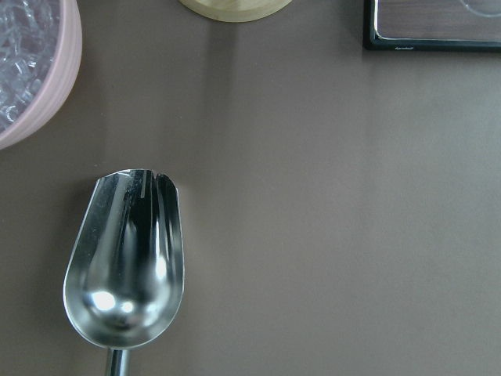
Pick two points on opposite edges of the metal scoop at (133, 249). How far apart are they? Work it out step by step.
Physical size ≈ 14.6 cm
Endpoints: (105, 347), (156, 174)
Size in the image = √((156 - 105)² + (347 - 174)²) = 180 px
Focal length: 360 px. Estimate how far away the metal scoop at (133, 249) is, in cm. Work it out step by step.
Distance = focal length · physical size / size in the image = 360 · 14.6 / 180 = 29.2 cm
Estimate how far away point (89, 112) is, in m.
0.33
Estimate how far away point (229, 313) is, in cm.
33.6
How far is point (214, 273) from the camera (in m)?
0.33
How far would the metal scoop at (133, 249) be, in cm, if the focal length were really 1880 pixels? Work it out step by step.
Distance = focal length · physical size / size in the image = 1880 · 14.6 / 180 = 152.5 cm
